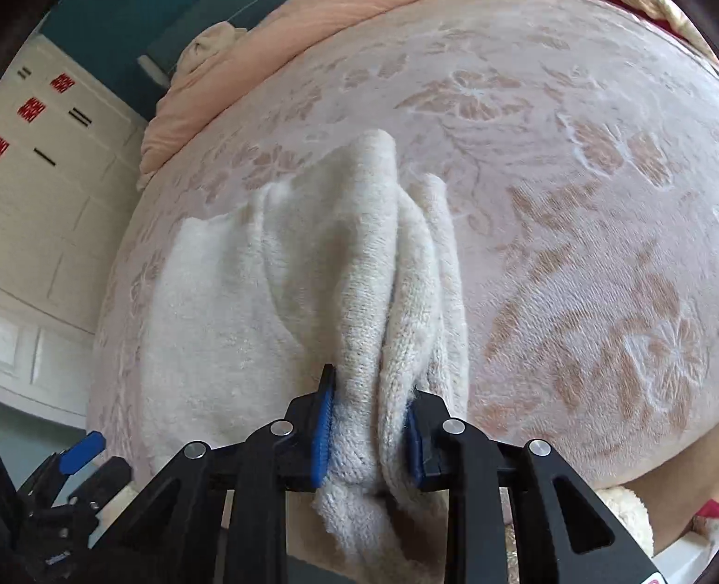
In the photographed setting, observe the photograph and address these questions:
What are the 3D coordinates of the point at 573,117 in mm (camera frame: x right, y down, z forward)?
(197, -165, 174)

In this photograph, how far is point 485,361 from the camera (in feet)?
0.473

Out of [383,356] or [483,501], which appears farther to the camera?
[383,356]

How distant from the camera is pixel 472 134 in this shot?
0.709ft

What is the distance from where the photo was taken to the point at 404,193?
5.45 inches

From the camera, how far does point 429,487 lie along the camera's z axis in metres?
0.063

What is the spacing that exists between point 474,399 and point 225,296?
158 mm

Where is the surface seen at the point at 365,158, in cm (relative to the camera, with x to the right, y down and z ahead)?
(0.3, -7.2, 14.4)

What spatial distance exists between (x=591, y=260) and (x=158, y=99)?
239.2 cm

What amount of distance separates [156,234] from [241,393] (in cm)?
56.2

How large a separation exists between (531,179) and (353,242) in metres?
0.151

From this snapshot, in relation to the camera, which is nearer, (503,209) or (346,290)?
(346,290)

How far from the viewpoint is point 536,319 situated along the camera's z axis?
0.451ft

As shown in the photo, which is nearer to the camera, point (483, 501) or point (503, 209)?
point (483, 501)

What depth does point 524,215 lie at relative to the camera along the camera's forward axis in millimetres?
165

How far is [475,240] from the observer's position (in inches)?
6.91

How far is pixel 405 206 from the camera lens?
0.132 metres

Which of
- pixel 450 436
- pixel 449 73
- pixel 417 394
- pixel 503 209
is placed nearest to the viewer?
pixel 450 436

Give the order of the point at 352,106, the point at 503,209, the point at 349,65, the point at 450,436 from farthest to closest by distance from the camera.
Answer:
the point at 349,65 > the point at 352,106 > the point at 503,209 > the point at 450,436

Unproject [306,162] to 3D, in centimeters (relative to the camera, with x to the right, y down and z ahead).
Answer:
(-6.2, -15.2, 31.1)

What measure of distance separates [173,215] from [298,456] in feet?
1.969

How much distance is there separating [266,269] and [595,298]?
0.191 metres

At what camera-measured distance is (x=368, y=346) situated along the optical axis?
0.103 meters
